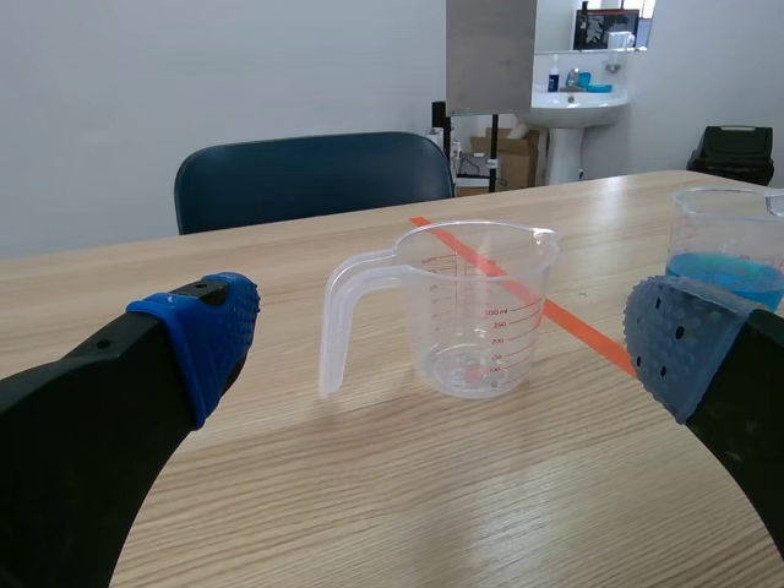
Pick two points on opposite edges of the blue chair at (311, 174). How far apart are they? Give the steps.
True size ≈ 39.8 cm
Opposite edges: (174, 194), (447, 156)
Size in pixels = √((447 − 174)² + (194 − 156)²) = 276 px
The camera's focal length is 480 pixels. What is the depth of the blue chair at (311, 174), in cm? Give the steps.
Depth = focal length × true size / size in pixels = 480 × 39.8 / 276 = 69.2 cm
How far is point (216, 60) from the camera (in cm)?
122.1
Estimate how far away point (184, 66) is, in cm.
119.7
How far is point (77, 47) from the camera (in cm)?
109.4
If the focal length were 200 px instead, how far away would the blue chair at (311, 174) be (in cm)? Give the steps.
Depth = focal length × true size / size in pixels = 200 × 39.8 / 276 = 28.8 cm
